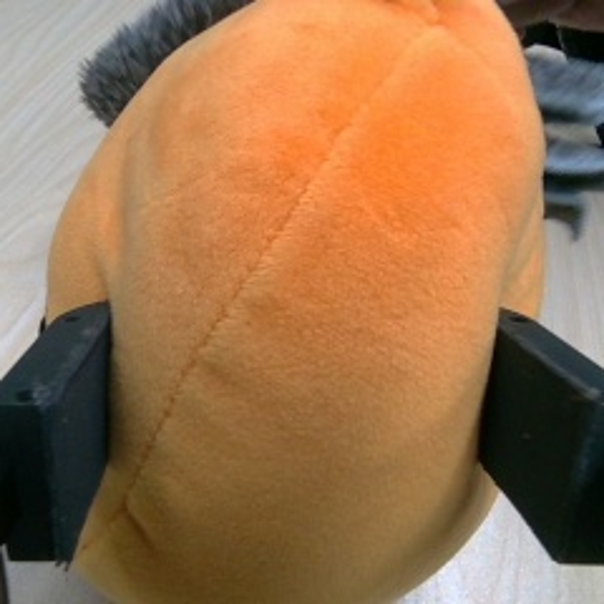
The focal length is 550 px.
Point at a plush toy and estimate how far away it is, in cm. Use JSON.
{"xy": [300, 227], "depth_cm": 7.1}
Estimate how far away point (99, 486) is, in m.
0.082
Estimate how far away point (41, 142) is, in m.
0.276
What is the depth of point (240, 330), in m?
0.071
